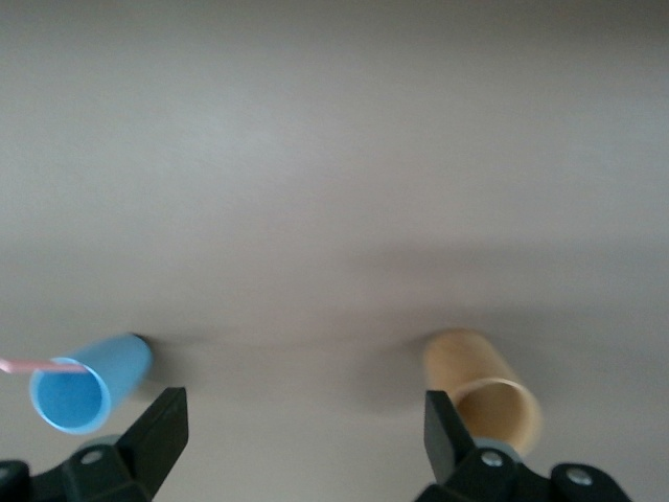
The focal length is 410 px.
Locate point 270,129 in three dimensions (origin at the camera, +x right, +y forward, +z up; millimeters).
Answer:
(-74, 445, 136)

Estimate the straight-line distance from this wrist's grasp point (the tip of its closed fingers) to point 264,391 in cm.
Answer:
35.6

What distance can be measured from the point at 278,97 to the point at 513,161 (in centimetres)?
26.2

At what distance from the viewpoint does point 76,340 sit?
1.657ft

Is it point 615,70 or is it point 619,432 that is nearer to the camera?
point 615,70

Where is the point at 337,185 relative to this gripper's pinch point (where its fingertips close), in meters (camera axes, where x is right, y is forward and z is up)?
(0.011, 0.284, 0.134)

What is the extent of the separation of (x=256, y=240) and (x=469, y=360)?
0.856 ft

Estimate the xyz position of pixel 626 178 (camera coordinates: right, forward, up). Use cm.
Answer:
(30.5, 42.2, 7.8)

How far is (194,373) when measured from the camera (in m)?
0.498

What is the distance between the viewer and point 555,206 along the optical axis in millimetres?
432

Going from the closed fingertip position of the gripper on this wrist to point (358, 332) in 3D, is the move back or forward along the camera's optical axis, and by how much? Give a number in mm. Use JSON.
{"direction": "forward", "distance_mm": 308}

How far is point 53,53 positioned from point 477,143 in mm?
481

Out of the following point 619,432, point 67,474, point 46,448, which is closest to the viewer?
point 67,474

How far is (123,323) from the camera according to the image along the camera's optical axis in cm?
49.6

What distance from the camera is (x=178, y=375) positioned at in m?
0.501

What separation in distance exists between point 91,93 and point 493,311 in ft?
1.701

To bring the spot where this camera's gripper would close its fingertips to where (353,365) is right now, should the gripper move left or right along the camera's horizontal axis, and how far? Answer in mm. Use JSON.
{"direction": "right", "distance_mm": 31}

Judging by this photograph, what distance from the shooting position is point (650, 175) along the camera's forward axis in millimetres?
419

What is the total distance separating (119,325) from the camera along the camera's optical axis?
49.7 cm

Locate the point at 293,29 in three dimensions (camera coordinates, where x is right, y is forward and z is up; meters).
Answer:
(-0.047, 0.427, 0.237)

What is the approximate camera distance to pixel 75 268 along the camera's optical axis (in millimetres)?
490

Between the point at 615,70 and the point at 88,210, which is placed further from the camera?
the point at 88,210

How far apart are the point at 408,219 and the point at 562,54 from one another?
22.7 cm

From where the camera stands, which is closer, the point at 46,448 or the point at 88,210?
the point at 88,210

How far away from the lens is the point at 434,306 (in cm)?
46.0

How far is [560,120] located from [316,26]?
0.275 metres

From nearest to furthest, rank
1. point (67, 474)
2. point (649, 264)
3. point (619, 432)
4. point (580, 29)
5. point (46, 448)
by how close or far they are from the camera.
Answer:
1. point (67, 474)
2. point (580, 29)
3. point (649, 264)
4. point (619, 432)
5. point (46, 448)
